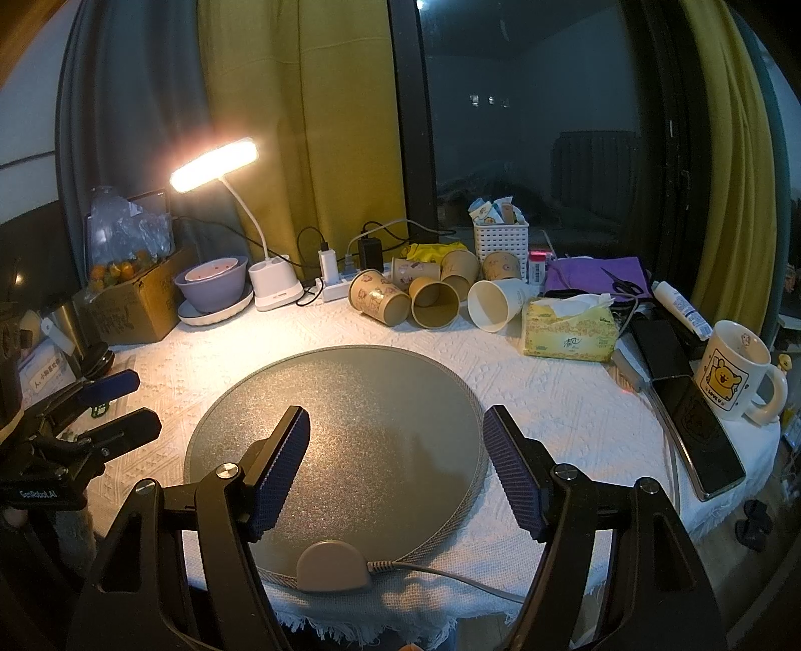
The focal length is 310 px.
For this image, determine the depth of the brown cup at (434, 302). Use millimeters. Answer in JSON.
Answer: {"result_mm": 462}
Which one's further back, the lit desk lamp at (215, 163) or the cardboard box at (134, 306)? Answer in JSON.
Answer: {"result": "cardboard box"}
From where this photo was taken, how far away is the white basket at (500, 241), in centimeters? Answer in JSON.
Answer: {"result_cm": 51.6}
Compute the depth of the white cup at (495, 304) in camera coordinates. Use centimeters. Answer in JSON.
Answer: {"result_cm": 41.3}
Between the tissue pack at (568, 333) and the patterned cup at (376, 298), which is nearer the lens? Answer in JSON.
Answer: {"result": "tissue pack"}
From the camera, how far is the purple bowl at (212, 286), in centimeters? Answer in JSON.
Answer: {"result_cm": 49.5}
